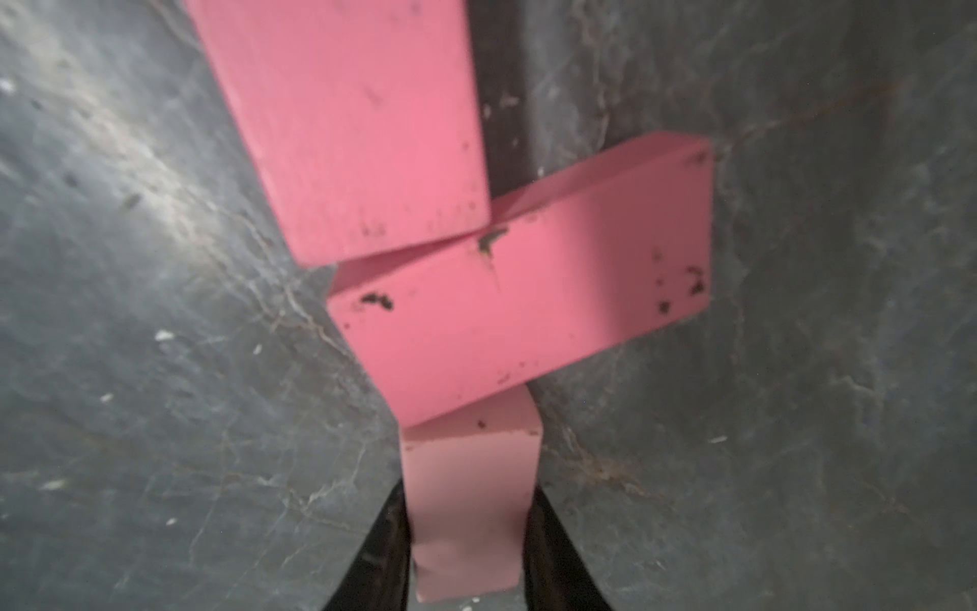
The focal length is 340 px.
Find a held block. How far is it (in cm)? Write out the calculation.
Pixel: (470, 476)
Edge pixels: (406, 501), (535, 487)
Size in pixels = √((535 − 406)² + (501 − 487)²) = 130 px
Actual size ≈ 2.9 cm
Depth = focal length × actual size / size in pixels = 340 × 2.9 / 130 = 7.6 cm
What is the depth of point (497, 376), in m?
0.061
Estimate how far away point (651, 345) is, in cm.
8.3
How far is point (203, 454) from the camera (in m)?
0.077
